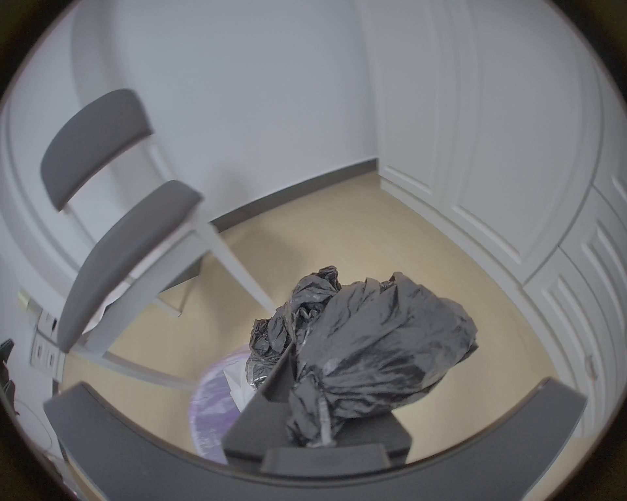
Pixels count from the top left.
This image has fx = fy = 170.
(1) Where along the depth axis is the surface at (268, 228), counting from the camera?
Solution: 33.3 in
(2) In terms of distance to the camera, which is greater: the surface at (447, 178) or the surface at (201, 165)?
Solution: The surface at (201, 165)
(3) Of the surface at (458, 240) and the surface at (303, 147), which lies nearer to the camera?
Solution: The surface at (458, 240)
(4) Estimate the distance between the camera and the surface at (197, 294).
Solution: 25.4 in
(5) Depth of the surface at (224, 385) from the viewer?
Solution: 8.0 in
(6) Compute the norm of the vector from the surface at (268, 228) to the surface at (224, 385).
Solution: 28.5 in
